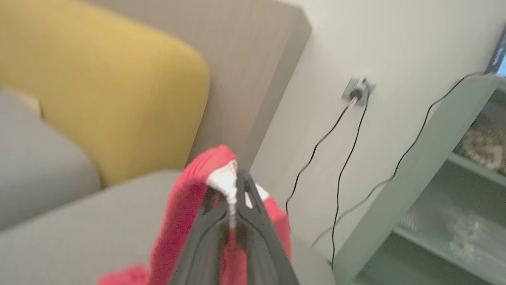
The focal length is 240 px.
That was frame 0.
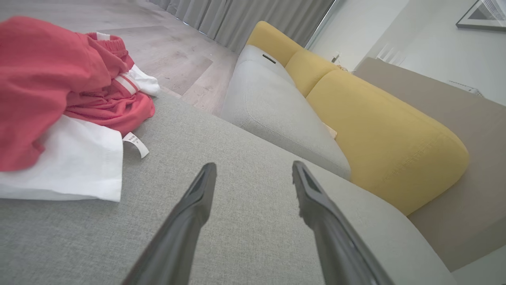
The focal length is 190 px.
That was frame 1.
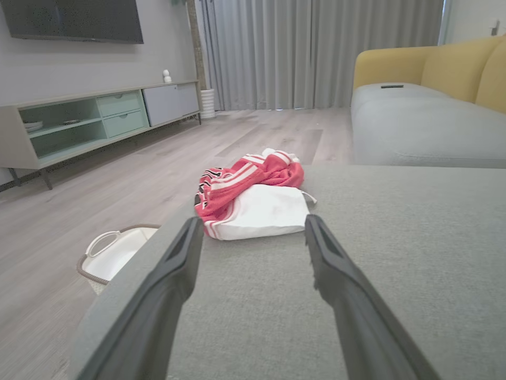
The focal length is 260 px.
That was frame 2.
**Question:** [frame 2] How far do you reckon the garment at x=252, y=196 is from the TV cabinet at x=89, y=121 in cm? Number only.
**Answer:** 195.1

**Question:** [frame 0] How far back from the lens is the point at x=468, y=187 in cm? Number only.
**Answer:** 85.5

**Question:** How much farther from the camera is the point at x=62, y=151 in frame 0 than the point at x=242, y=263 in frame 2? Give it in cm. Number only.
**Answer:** 32.2

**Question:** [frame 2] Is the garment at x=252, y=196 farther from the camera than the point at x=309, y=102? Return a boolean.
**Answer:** false

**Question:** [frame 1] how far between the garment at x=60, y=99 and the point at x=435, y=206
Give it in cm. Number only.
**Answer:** 118.1

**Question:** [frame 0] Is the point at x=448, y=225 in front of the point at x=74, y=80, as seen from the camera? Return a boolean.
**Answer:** false

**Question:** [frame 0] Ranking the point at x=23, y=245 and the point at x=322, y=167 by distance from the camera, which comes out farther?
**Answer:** point at x=322, y=167

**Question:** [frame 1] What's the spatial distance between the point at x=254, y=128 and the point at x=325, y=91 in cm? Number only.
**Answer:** 102.2

